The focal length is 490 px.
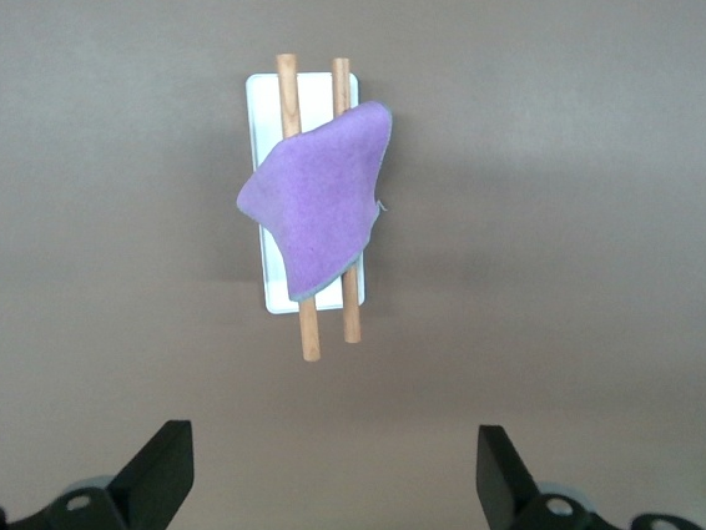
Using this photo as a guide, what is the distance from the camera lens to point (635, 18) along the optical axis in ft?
1.62

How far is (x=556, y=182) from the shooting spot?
0.53 m

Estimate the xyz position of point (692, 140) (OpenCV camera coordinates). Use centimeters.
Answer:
(38.9, -14.3, 53.7)

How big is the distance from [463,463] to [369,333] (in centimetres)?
22.0

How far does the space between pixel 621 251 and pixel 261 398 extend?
45.2 cm

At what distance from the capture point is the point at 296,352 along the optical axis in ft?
1.76

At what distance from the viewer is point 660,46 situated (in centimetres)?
50.6

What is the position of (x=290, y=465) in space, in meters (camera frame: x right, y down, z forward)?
(-0.074, 0.237, 0.570)

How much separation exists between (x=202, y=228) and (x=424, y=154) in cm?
23.8

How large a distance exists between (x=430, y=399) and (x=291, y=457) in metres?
0.18

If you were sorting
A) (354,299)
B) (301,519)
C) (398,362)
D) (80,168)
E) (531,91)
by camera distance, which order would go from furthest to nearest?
(301,519) > (398,362) > (531,91) > (80,168) > (354,299)

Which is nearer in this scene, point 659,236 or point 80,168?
point 80,168

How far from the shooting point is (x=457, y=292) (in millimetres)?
544

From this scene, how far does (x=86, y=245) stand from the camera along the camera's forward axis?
47.6 cm

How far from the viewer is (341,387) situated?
0.55 metres

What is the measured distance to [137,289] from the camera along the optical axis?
0.49 metres

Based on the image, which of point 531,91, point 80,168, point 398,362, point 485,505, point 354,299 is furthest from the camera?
point 398,362

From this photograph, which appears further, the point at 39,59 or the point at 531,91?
the point at 531,91

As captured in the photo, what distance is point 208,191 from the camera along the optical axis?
0.48 meters

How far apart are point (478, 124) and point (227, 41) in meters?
0.26

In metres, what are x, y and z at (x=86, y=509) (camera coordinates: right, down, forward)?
(-0.056, 0.052, 0.103)

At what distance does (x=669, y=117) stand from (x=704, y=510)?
22.59 inches

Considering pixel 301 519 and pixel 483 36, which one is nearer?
pixel 483 36
